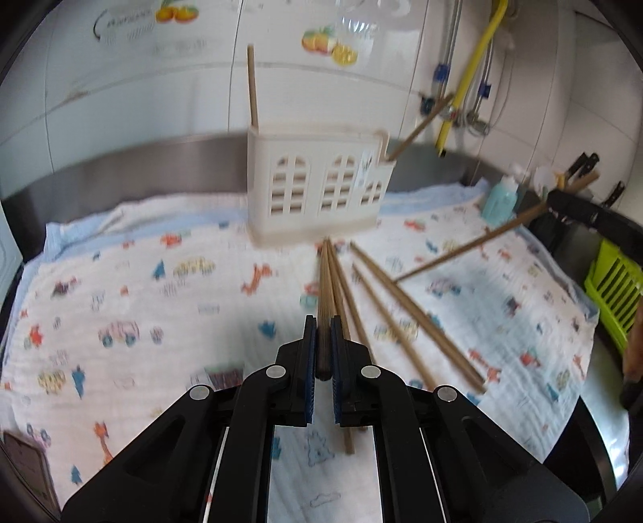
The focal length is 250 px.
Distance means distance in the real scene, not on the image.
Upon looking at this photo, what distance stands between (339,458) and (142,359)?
181 millimetres

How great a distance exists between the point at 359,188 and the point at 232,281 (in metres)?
0.189

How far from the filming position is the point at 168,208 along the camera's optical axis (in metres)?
0.305

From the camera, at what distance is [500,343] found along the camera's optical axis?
23.2 centimetres

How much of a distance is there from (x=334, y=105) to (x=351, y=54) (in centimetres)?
9.9

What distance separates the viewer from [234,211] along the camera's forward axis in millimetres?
347

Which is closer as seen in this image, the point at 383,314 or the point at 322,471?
the point at 322,471

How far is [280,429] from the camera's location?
150mm

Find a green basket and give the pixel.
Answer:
[613,293]

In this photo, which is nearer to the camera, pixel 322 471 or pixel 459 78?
pixel 322 471

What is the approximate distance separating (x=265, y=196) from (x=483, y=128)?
0.502 metres

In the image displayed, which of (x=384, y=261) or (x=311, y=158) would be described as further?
(x=384, y=261)

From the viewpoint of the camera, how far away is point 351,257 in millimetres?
310

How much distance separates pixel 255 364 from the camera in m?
0.187

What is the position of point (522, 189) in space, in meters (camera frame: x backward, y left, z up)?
(-0.455, -0.497, 0.177)

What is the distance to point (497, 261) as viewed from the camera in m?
0.367

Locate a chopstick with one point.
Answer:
[324,281]

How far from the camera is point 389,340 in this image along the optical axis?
22.5 centimetres

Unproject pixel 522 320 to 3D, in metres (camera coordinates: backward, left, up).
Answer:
(-0.264, -0.284, -0.086)
